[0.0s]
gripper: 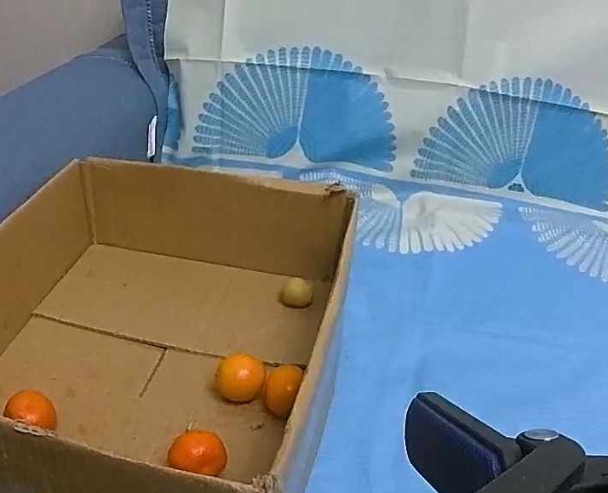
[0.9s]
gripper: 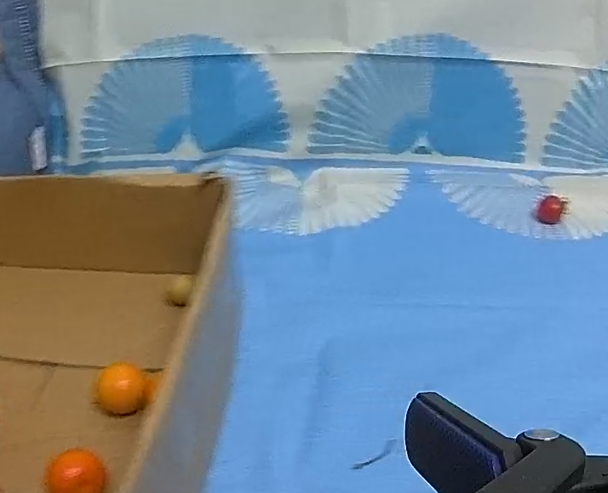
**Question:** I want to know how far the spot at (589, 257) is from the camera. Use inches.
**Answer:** Relative to the camera, the spot at (589, 257) sits at a depth of 24.5 inches.

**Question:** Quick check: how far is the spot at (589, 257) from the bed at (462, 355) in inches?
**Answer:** The straight-line distance between the spot at (589, 257) and the bed at (462, 355) is 8.2 inches.

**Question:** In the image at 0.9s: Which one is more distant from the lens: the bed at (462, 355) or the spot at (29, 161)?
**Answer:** Depth comparison of the bed at (462, 355) and the spot at (29, 161): the farther is the spot at (29, 161).

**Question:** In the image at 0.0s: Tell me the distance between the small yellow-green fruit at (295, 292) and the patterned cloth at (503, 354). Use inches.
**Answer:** Straight-line distance, the small yellow-green fruit at (295, 292) to the patterned cloth at (503, 354): 8.2 inches.

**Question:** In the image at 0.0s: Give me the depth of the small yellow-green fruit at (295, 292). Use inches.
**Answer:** The small yellow-green fruit at (295, 292) lies at roughly 23.2 inches from the camera.

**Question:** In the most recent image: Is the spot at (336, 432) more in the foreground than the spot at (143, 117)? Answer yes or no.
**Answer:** Yes.

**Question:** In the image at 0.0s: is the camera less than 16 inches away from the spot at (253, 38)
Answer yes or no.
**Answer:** No.

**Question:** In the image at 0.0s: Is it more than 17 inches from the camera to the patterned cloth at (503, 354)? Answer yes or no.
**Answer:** Yes.

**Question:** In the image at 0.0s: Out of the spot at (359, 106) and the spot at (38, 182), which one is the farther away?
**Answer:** Of the spot at (359, 106) and the spot at (38, 182), the more remote from the camera is the spot at (359, 106).

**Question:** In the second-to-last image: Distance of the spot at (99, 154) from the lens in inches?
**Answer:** The camera is separated from the spot at (99, 154) by 27.4 inches.

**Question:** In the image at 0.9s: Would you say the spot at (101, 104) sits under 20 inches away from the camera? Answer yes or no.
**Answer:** No.

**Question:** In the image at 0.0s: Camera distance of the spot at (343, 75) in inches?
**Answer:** Along the camera's viewing axis, the spot at (343, 75) is 31.5 inches out.

